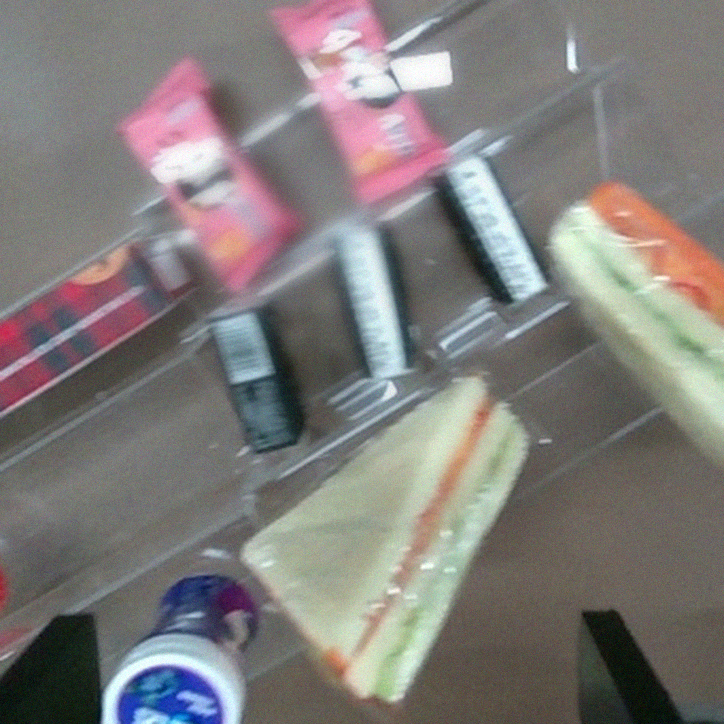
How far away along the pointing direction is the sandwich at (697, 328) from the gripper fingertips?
~18.4 cm

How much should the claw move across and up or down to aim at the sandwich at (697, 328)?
right: 13.0 cm / up: 3.5 cm

